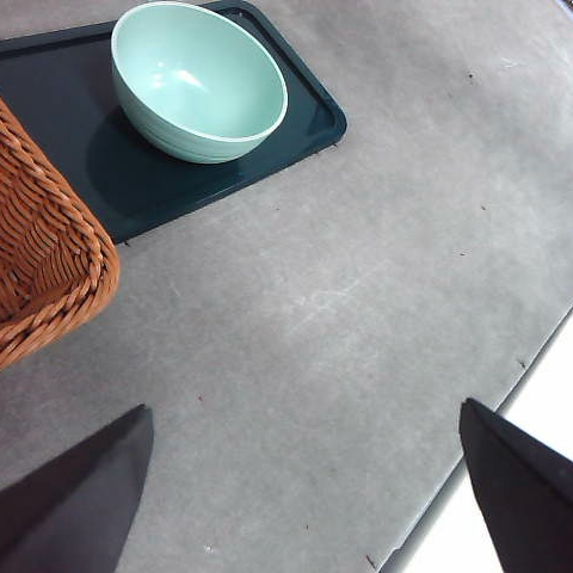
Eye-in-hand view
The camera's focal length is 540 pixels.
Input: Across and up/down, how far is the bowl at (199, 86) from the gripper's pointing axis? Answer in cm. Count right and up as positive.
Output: [-8.7, 6.9]
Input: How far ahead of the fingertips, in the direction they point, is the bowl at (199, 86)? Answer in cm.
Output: 35.2
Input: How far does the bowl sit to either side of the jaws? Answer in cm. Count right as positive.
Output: -8.7
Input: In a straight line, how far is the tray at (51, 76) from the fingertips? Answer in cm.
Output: 35.7
